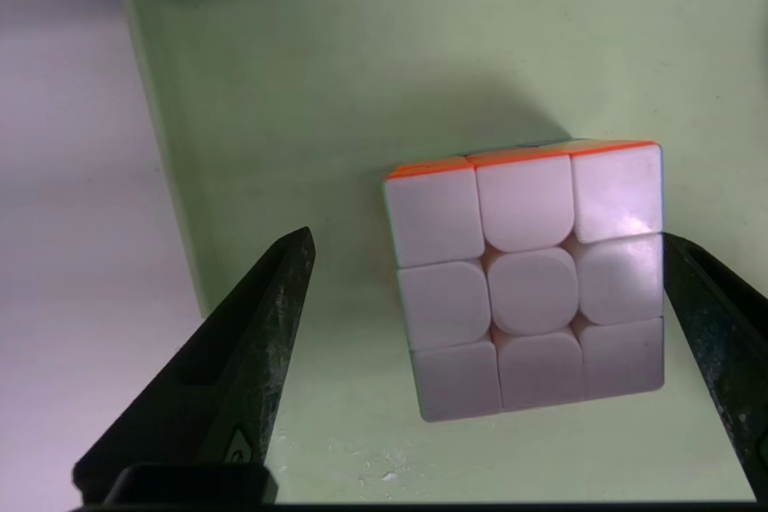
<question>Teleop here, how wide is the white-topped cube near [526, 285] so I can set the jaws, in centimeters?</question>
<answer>1.9 cm</answer>
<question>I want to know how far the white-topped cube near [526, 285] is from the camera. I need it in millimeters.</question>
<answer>95 mm</answer>
